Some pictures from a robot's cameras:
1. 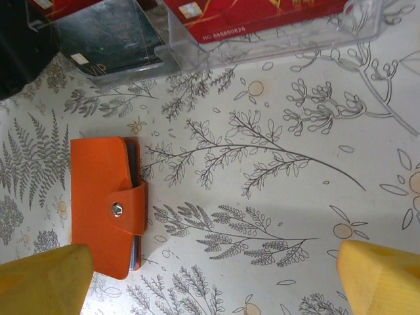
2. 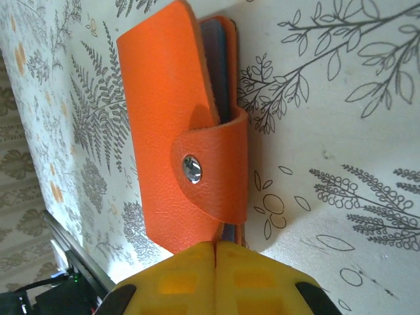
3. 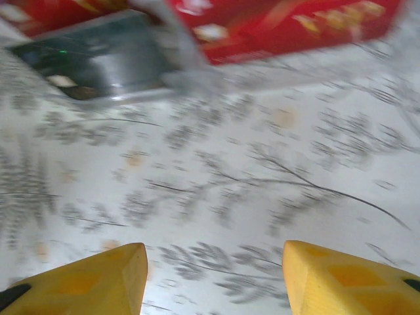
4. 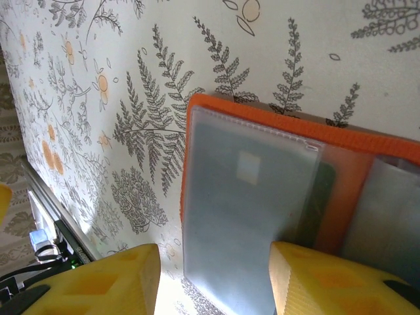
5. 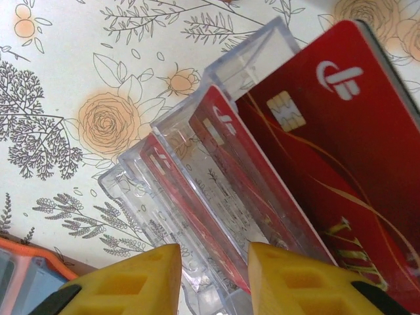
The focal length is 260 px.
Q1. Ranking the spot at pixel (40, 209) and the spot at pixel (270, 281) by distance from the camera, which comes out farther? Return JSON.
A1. {"answer": "spot at pixel (40, 209)"}

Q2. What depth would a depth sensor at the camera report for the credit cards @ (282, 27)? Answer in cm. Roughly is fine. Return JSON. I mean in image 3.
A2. {"answer_cm": 11}

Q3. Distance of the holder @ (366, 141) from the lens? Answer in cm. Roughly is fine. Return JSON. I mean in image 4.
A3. {"answer_cm": 7}

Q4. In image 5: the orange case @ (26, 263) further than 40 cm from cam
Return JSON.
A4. {"answer": false}

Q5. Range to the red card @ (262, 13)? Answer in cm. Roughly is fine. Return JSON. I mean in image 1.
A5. {"answer_cm": 13}

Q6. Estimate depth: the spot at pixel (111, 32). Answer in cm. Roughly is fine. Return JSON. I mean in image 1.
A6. {"answer_cm": 15}

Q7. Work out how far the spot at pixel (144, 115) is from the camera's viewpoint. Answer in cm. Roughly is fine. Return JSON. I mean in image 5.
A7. {"answer_cm": 16}

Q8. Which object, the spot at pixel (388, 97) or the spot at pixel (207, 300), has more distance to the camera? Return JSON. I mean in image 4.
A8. {"answer": "spot at pixel (207, 300)"}

